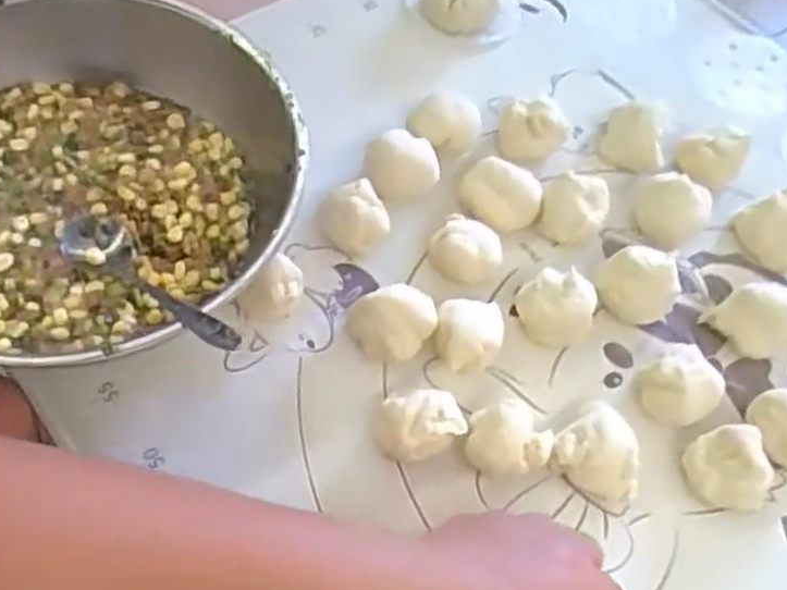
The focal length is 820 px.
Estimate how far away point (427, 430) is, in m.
0.441
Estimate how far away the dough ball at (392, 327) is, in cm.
48.2
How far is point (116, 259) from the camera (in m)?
0.426
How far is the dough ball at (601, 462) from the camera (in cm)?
44.9
